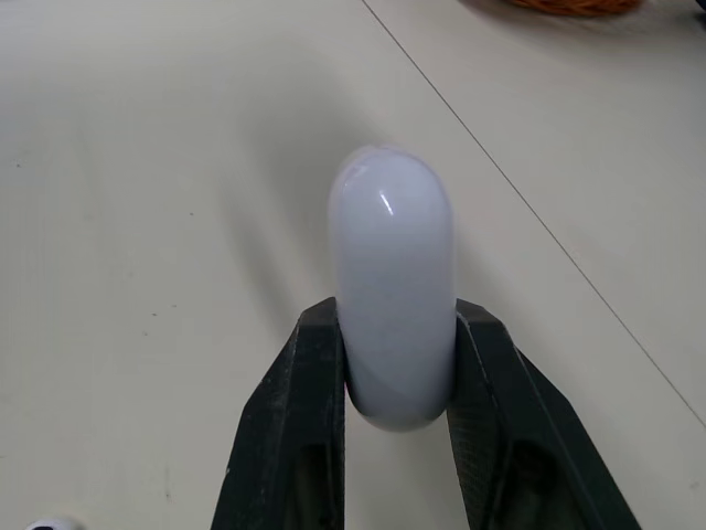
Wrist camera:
Depth order question: does the spot at [381, 309] come after the spot at [78, 212] going away from the camera? (Y/N)
Answer: N
Camera-to-spot at [513, 161] range?
Answer: 0.275 m
i need the depth for the spot at [131, 289]
Answer: 0.209 m
Distance between the spot at [131, 289] and the spot at [687, 379] please
Answer: 0.273 m
From where this photo was taken, how far away is the spot at [687, 379]?
Answer: 0.207 m
Along the viewing direction, how far away is the spot at [346, 131]?
Answer: 0.277 m
From the viewpoint of this shot, is the spot at [485, 311] under 0.2 m away? (Y/N)
Answer: Y
